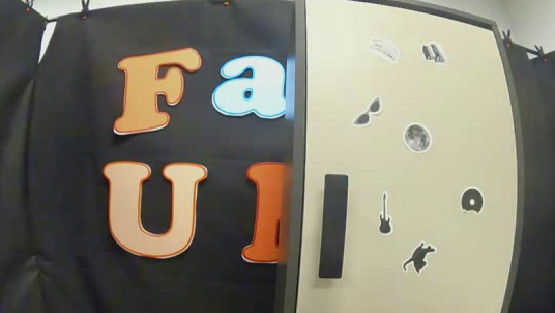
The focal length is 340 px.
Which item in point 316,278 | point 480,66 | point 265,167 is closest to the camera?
point 316,278

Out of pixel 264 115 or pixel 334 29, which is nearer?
pixel 334 29

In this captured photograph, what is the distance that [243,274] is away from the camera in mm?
860

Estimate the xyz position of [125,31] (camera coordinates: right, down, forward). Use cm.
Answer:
(-53.8, -54.1, 105.0)

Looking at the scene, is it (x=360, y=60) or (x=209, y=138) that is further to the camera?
(x=209, y=138)

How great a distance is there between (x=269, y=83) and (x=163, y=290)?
2.572 feet

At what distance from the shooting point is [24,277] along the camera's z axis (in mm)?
737

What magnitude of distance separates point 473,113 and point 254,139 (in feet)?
2.058

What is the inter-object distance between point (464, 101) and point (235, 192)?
64.6 cm

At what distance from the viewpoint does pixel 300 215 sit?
0.424 metres

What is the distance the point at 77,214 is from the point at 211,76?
66.7 cm

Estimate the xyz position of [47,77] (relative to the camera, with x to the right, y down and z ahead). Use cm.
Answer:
(-82.2, -36.3, 96.6)

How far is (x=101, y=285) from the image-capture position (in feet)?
2.837

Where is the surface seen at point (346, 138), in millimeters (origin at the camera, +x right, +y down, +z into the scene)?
(93, -29, 439)

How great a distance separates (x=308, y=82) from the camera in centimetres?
45.6

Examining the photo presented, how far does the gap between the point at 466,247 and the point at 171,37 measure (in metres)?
1.097

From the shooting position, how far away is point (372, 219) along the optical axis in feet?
1.371

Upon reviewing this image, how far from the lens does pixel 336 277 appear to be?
37.7cm

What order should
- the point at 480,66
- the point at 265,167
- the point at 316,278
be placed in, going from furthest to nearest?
the point at 265,167 > the point at 480,66 > the point at 316,278

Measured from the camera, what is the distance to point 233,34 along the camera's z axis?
1.062m

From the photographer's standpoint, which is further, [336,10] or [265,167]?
[265,167]

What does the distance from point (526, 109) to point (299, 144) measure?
80.1 cm

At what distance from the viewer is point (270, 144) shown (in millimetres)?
944
